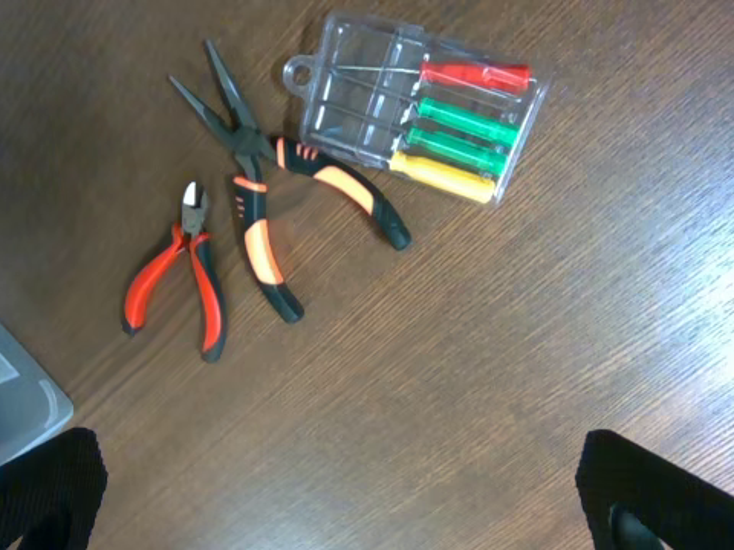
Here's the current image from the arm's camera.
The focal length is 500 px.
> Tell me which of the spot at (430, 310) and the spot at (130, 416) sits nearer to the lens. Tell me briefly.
It's the spot at (430, 310).
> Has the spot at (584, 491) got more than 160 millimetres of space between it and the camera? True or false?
false
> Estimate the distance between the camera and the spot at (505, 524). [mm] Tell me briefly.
It's 309 millimetres away.
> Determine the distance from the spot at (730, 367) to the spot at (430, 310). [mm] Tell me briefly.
Approximately 159 millimetres.
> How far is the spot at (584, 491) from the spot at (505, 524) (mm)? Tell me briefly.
I'd say 246 millimetres.
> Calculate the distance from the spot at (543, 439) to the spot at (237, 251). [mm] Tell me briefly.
The distance is about 214 millimetres.
